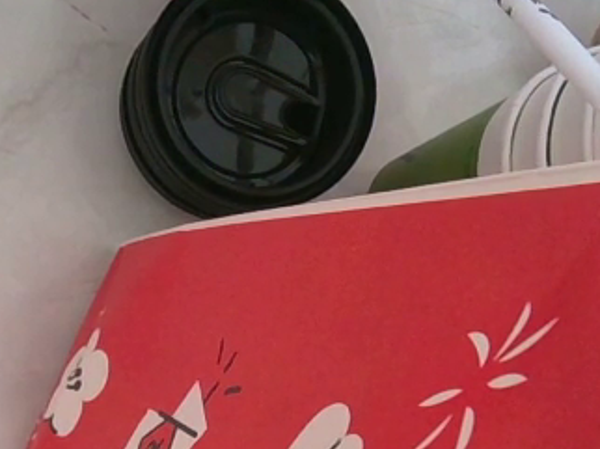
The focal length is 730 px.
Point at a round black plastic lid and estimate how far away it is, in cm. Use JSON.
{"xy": [248, 88], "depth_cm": 28.7}
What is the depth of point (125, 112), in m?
0.286
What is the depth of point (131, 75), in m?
0.278
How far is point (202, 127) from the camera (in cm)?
28.1
